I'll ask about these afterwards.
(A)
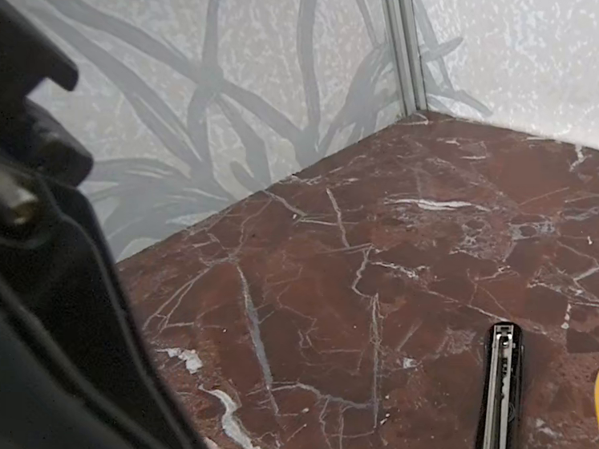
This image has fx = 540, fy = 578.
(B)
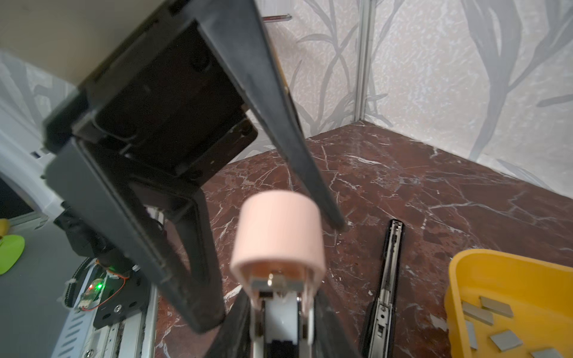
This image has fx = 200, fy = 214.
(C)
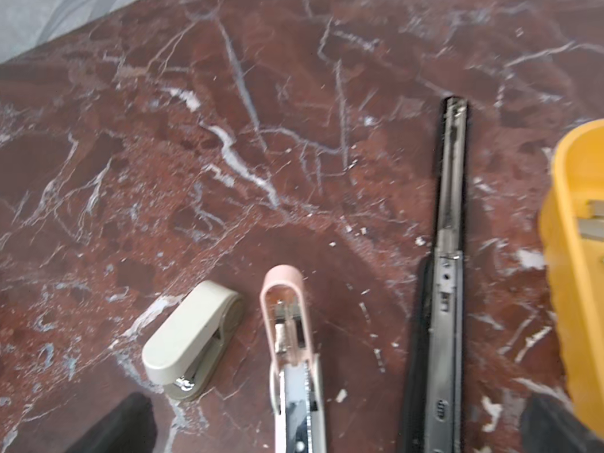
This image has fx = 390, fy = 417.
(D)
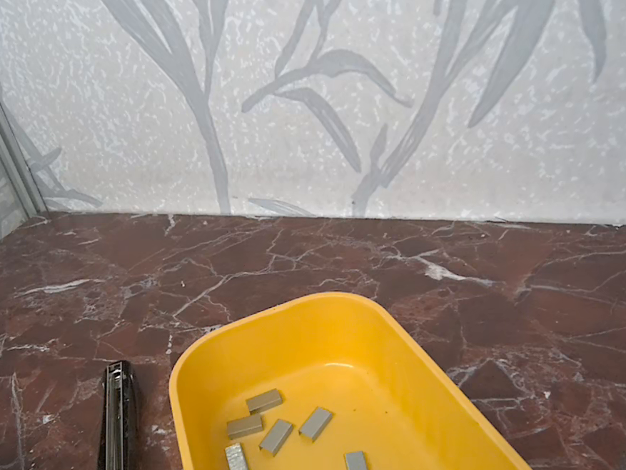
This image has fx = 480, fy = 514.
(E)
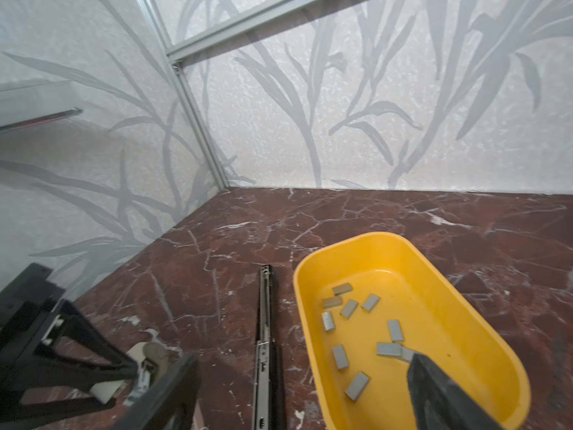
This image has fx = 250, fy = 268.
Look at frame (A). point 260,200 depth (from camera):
695 mm
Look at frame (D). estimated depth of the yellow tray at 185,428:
287 mm
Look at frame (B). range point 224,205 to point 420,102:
617 mm
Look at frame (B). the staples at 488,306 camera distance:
244 mm
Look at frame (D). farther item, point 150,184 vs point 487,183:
Point 150,184
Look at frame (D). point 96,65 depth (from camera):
688 mm
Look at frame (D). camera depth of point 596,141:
550 mm
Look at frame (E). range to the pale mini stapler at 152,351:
251 mm
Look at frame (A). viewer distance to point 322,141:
827 mm
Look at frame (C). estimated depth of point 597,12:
384 mm
